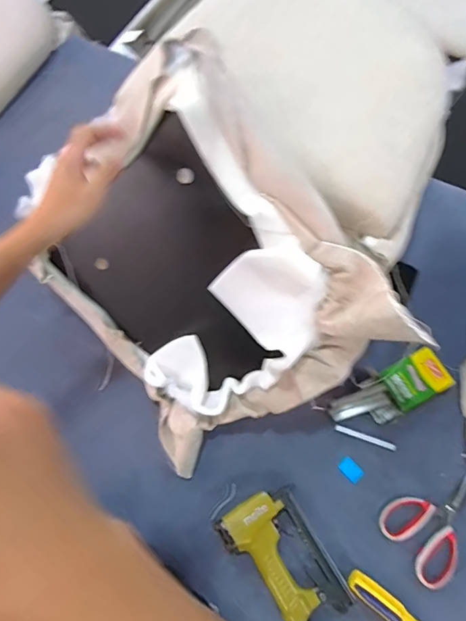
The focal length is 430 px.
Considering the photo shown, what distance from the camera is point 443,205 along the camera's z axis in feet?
3.130

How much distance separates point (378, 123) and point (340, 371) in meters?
0.354

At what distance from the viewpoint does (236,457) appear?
743 mm

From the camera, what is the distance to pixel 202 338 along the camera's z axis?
2.276ft

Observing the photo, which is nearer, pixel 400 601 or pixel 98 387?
pixel 400 601

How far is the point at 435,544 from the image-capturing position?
0.696 meters

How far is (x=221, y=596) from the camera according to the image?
2.152 ft

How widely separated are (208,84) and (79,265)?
1.200 feet

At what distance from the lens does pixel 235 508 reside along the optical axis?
70.5cm

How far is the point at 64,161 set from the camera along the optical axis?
1.490 ft

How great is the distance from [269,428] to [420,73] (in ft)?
2.029

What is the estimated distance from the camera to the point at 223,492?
28.38 inches

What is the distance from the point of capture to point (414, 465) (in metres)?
0.749

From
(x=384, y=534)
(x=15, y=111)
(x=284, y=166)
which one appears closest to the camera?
(x=284, y=166)

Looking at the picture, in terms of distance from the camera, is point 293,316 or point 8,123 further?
point 8,123

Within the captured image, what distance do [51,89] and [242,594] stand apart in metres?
1.179

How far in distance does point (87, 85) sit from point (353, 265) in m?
0.992

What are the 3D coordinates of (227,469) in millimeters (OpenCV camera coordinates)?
(-9, 266, 736)

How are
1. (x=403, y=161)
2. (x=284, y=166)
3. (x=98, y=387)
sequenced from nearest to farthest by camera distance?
(x=284, y=166), (x=403, y=161), (x=98, y=387)

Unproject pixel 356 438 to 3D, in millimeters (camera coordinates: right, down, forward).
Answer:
(214, 221, 763)

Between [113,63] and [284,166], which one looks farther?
[113,63]

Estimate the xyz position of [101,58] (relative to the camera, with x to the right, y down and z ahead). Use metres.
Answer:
(-0.388, -0.744, 1.213)

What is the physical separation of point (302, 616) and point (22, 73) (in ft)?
4.148
